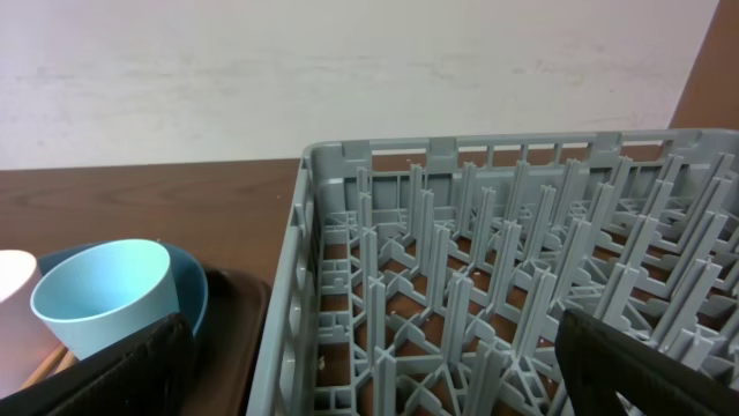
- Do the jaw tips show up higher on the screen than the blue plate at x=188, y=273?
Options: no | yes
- no
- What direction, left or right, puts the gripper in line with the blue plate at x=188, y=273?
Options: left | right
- left
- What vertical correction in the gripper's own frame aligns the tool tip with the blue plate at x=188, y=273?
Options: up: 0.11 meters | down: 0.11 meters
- down: 0.11 meters
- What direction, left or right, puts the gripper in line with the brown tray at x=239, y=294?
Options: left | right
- left
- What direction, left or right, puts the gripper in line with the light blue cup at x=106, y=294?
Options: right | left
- left
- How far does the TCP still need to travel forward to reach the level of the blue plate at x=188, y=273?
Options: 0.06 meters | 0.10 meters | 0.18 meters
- 0.18 meters
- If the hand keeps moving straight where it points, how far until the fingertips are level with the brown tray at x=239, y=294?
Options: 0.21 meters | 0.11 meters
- 0.21 meters
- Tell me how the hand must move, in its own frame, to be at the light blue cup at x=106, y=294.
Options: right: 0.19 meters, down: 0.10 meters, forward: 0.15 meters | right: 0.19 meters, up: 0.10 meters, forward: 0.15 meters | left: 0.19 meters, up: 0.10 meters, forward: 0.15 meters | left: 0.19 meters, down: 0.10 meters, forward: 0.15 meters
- left: 0.19 meters, down: 0.10 meters, forward: 0.15 meters
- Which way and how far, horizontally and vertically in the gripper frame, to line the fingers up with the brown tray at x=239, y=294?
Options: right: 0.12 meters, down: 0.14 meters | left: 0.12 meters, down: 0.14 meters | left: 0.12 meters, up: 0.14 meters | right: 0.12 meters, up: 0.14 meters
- left: 0.12 meters, down: 0.14 meters
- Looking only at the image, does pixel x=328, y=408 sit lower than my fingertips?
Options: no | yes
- yes
